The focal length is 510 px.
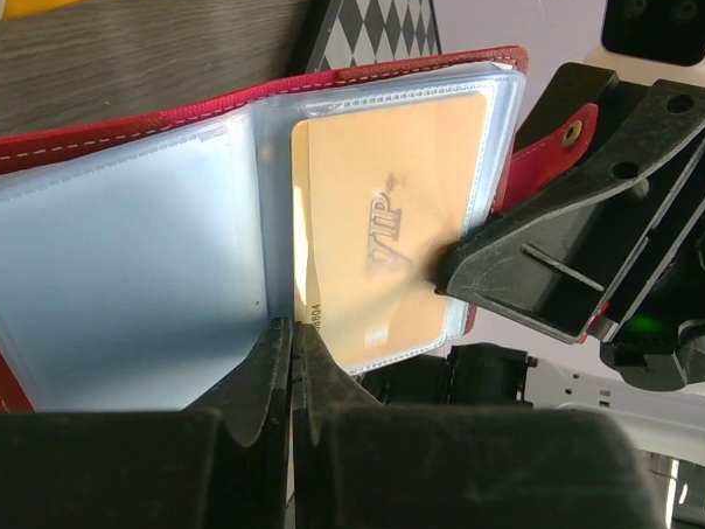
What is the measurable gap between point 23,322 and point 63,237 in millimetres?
20

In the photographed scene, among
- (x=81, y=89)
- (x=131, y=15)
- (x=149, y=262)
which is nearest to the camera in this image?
(x=149, y=262)

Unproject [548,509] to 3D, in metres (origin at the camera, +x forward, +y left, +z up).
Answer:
(0.031, -0.012, -0.015)

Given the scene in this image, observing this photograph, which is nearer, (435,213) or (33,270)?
(33,270)

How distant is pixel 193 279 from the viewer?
0.113m

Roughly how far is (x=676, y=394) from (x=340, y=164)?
47.1cm

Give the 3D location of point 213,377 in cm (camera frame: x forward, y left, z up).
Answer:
(13.2, 3.8, -3.0)

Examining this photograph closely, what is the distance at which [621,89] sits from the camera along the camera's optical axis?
209 mm

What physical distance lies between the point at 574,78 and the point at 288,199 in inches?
5.89

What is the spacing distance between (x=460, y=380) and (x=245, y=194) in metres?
0.446

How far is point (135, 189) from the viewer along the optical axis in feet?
0.312

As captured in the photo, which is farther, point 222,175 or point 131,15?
point 131,15

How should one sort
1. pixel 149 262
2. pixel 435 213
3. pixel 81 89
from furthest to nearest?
pixel 81 89 → pixel 435 213 → pixel 149 262

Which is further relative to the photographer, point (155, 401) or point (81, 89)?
point (81, 89)

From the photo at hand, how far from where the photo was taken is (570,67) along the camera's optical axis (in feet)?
0.709

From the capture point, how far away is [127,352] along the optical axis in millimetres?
111

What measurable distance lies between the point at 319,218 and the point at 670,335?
238 millimetres

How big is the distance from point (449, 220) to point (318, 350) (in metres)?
0.063

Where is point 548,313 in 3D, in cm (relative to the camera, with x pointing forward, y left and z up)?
(19.5, -7.2, -1.8)

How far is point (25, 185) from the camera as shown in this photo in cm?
8.2

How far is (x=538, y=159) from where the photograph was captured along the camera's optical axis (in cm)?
18.9

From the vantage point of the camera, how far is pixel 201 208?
107 millimetres

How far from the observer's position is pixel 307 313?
14.4 cm
